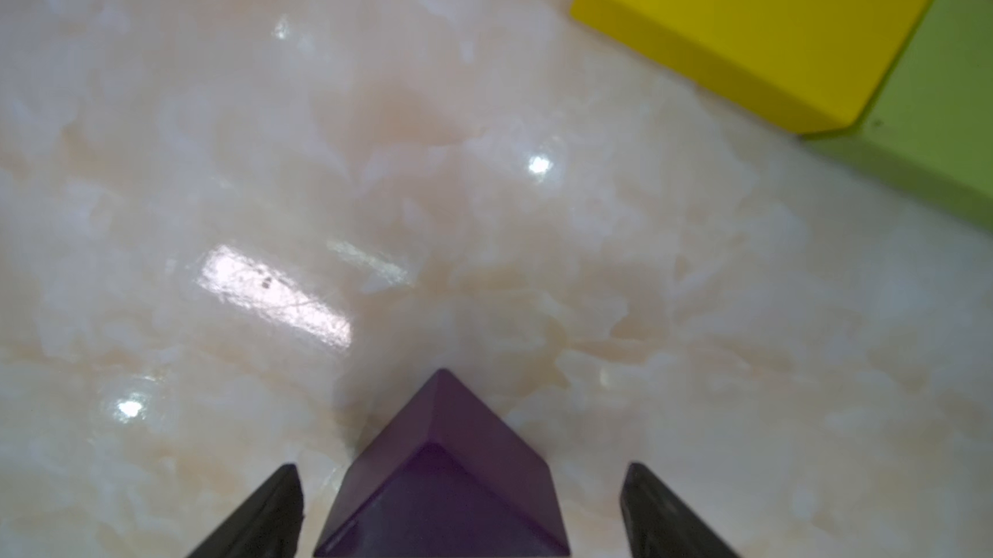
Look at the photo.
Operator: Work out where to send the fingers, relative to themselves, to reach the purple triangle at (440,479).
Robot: left 0.005 m, up 0.014 m and back 0.008 m
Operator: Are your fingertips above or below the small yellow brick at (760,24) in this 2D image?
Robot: below
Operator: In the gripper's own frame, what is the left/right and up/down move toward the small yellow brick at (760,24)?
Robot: right 0.058 m and up 0.094 m
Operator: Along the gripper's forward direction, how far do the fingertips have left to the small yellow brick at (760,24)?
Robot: about 0.026 m
